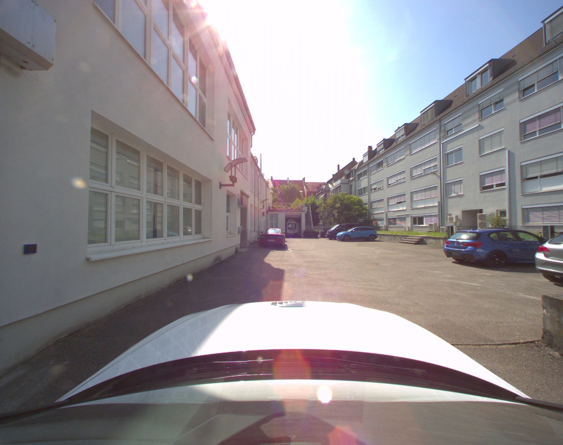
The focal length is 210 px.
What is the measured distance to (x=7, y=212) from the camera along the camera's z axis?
2.14 m

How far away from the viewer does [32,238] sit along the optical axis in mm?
2355

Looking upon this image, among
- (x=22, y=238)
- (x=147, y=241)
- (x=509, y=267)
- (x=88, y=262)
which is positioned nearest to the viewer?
(x=22, y=238)

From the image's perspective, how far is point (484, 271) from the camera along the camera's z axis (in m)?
6.98

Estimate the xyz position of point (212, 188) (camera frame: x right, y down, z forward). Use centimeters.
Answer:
(-272, -120, 783)

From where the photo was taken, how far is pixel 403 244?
55.9 feet

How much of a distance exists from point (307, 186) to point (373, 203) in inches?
1717

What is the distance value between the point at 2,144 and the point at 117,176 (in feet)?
6.24

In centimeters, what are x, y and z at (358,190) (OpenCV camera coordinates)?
(1467, -623, 4249)

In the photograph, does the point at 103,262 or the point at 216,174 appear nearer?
the point at 103,262

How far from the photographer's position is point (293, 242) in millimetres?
19698

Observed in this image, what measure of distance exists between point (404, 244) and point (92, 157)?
18.8 m

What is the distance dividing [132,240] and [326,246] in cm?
1388

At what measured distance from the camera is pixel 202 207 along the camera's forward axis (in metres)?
7.70

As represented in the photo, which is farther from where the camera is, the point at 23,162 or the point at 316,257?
the point at 316,257

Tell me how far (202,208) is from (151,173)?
106 inches

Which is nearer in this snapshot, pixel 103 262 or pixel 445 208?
pixel 103 262

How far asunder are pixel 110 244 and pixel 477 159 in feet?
82.9

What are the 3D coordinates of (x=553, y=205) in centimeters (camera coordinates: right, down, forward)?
(1724, -100, 1356)

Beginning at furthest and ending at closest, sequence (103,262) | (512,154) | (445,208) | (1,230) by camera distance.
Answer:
(445,208)
(512,154)
(103,262)
(1,230)

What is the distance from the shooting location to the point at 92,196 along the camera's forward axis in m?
3.11

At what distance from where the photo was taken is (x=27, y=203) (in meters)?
2.30

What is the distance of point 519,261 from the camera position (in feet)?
25.0
